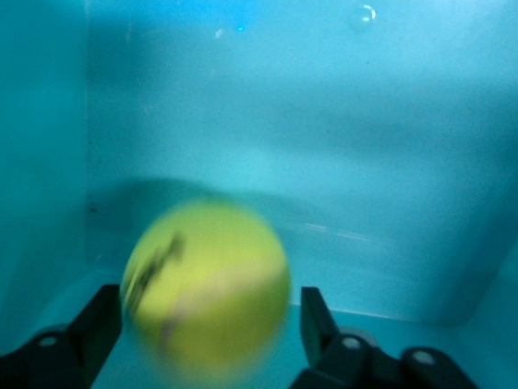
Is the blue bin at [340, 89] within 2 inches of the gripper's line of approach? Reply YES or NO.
NO
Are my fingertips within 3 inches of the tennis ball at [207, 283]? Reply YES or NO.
YES
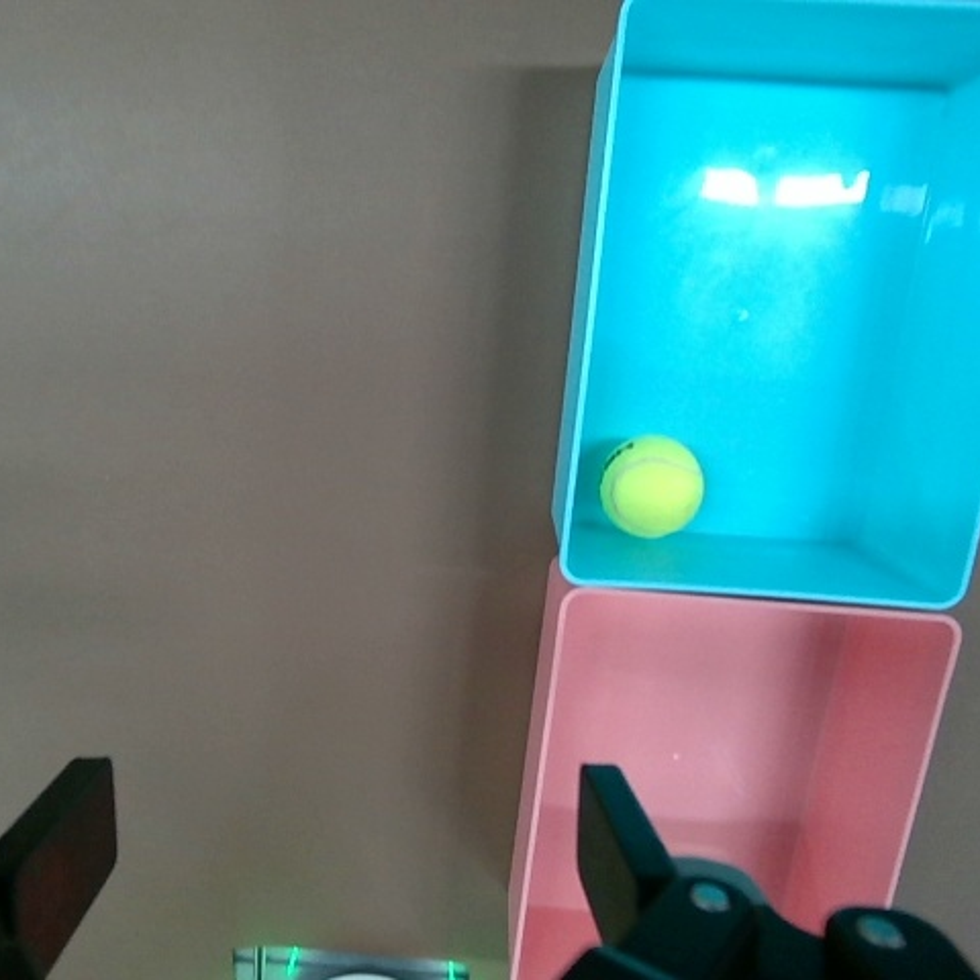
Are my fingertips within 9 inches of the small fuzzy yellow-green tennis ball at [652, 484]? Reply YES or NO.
NO
